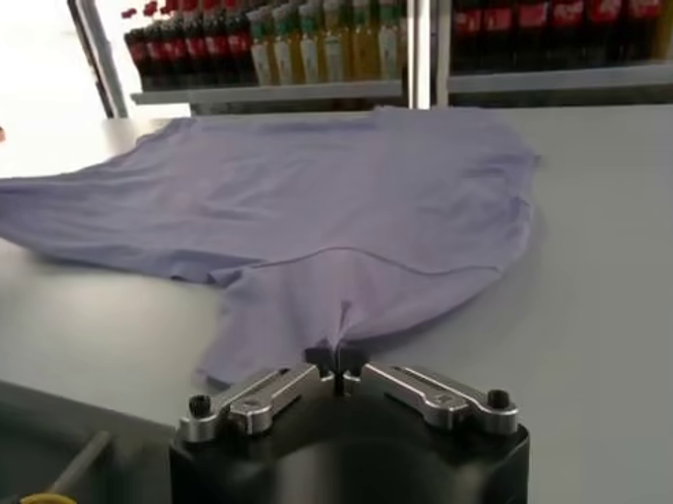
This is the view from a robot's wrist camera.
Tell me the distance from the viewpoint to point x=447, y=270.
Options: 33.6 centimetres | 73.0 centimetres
33.6 centimetres
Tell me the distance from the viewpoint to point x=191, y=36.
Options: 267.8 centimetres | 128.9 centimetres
128.9 centimetres
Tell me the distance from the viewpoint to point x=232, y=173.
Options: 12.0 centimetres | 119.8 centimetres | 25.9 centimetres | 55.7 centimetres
55.7 centimetres
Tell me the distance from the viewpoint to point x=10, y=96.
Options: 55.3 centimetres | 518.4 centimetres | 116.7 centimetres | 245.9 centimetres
245.9 centimetres
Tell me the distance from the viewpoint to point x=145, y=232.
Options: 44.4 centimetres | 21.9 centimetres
44.4 centimetres
